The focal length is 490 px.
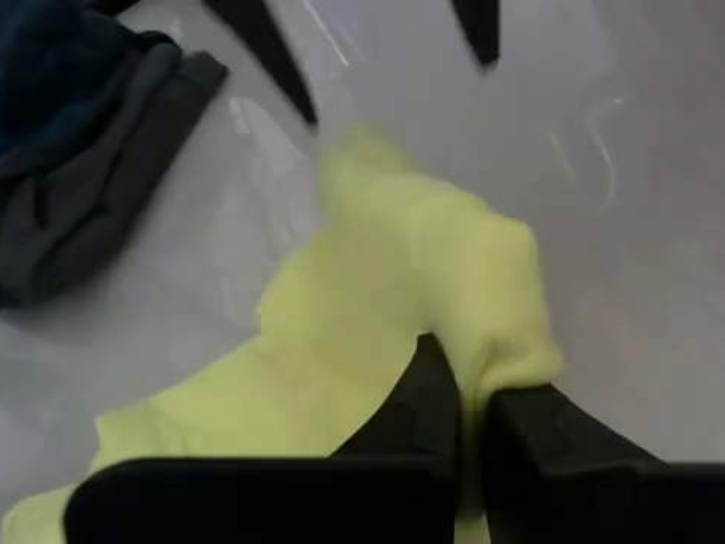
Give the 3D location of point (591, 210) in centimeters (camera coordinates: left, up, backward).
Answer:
(-12.5, 3.3, -25.7)

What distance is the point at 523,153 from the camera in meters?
0.289

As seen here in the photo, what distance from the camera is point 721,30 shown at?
272mm

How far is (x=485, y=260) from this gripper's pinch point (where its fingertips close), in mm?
24

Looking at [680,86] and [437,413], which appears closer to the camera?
[437,413]

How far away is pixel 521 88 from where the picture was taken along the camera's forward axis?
310 millimetres

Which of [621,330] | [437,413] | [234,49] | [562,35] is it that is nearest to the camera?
[437,413]

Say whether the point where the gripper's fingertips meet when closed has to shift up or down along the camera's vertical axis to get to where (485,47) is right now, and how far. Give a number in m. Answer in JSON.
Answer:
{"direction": "up", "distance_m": 0.099}

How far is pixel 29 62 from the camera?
1.247 ft

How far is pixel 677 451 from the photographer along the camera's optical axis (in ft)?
0.643

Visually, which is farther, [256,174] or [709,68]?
[256,174]

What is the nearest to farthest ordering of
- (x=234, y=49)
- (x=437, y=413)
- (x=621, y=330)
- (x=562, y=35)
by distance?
(x=437, y=413) → (x=621, y=330) → (x=562, y=35) → (x=234, y=49)

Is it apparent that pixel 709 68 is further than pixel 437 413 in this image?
Yes

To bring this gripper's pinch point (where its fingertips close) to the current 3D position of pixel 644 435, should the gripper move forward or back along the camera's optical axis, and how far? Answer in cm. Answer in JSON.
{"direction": "forward", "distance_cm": 9.6}

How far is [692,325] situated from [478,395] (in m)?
0.188

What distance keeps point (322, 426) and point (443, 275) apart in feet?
0.530

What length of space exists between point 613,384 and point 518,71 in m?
0.211

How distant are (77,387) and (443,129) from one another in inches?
11.61

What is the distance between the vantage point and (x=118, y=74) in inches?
16.78

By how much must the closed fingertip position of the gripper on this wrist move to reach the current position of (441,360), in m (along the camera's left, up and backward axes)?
(0.006, 0.003, 0.016)

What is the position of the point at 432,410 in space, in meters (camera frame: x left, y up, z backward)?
(-0.010, -0.020, -0.070)

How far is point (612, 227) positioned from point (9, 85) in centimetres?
42.1

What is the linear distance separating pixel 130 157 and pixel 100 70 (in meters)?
0.081

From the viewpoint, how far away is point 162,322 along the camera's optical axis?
33.7cm

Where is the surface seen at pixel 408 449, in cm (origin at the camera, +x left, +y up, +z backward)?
(-0.6, -2.2, -6.0)

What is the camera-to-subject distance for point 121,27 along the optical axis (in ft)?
1.408

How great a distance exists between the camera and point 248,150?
0.385 meters
